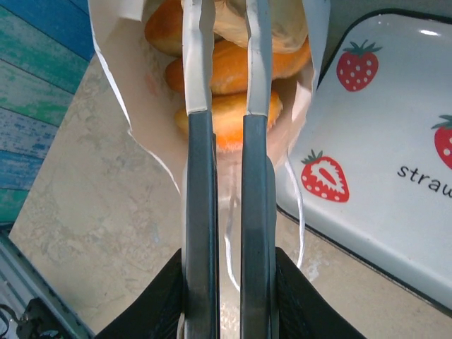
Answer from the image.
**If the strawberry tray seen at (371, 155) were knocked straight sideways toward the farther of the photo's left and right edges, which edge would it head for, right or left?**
Left.

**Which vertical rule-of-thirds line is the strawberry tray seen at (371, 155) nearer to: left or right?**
Right.

